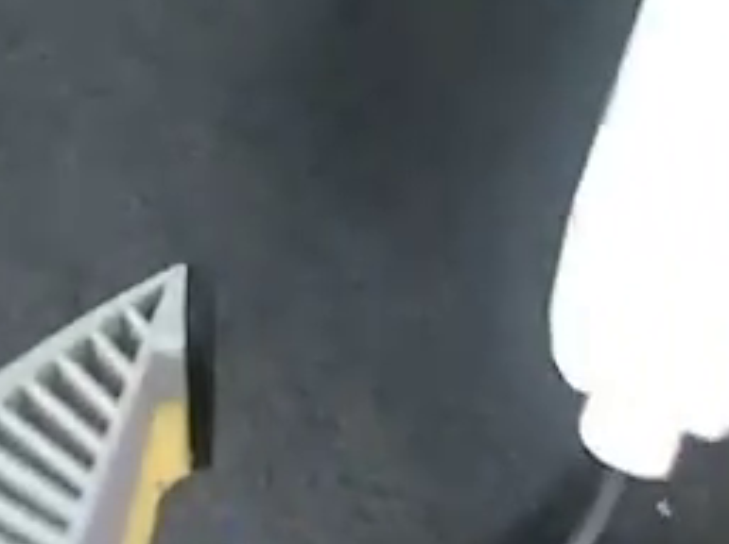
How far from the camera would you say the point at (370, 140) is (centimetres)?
Approximately 15.1 centimetres.
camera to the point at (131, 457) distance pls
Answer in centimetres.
Approximately 10.6 centimetres.
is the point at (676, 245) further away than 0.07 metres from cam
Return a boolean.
True
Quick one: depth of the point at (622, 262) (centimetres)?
Approximately 13.1 centimetres.
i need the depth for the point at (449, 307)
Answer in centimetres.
Approximately 15.4 centimetres.
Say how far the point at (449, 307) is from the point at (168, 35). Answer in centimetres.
Approximately 4.6 centimetres.
